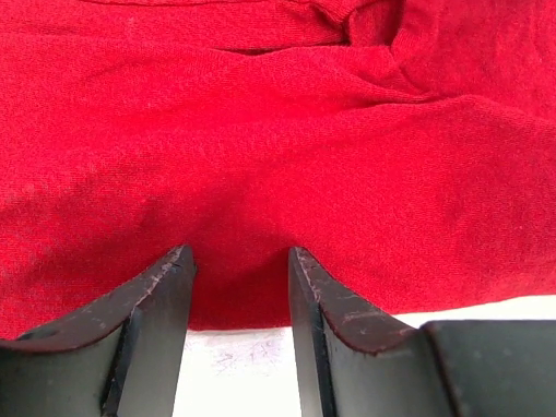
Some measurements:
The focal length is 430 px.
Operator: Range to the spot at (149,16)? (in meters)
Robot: 0.146 m.
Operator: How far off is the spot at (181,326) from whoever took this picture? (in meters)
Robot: 0.140 m.
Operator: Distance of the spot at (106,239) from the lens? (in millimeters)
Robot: 141 mm.
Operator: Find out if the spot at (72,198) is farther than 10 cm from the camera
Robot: Yes.
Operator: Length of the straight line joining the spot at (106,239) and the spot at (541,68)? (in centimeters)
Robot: 17.5 cm.
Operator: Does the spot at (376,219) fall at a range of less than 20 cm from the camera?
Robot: Yes.
